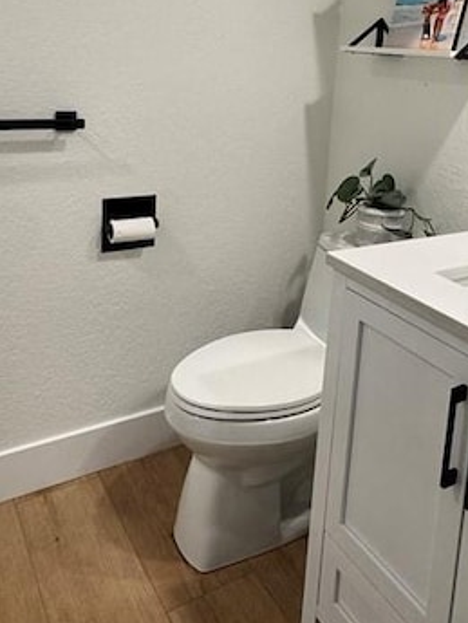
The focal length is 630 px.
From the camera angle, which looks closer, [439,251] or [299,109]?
[439,251]

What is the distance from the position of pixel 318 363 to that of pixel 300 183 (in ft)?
2.13

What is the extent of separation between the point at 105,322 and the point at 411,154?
40.9 inches

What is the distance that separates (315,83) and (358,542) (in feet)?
4.38

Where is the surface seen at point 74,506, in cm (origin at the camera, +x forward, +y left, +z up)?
(203, 43, -50)

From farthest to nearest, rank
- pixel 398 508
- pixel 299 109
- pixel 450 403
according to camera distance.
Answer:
1. pixel 299 109
2. pixel 398 508
3. pixel 450 403

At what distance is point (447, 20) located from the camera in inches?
60.5

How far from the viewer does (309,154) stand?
6.86ft

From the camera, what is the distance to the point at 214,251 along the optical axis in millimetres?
2063

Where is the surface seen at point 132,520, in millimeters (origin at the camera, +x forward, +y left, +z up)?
(1982, 264, -530)

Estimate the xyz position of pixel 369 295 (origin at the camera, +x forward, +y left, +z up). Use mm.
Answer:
(1214, -260, 41)

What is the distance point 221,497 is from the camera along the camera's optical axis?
69.5 inches

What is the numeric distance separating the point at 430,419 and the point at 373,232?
2.59 feet

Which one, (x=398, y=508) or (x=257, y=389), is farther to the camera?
(x=257, y=389)

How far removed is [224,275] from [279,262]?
0.67 ft

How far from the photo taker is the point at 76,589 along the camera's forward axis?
1777 mm

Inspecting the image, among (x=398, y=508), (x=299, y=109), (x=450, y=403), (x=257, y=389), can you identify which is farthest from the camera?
(x=299, y=109)

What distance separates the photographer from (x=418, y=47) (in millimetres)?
1617

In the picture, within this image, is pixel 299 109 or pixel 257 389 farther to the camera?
pixel 299 109

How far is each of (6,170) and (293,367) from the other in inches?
36.2

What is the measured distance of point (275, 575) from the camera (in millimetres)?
1819

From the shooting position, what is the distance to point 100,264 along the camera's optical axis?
1.90m

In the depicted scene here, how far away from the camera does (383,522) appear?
129cm
